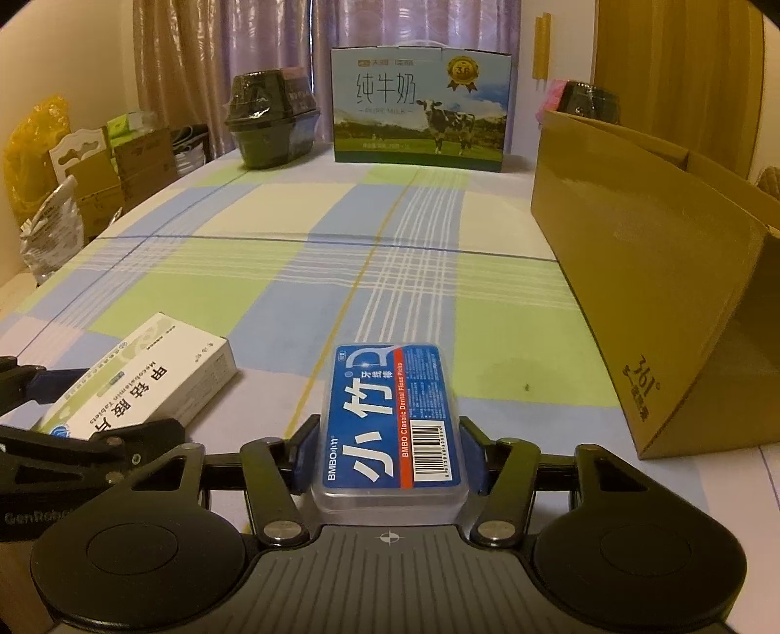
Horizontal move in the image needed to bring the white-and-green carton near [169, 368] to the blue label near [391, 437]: right.
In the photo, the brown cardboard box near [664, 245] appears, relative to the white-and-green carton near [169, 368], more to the right.
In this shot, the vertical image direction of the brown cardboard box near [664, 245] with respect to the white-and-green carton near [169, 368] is up.
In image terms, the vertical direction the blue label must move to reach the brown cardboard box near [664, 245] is up.
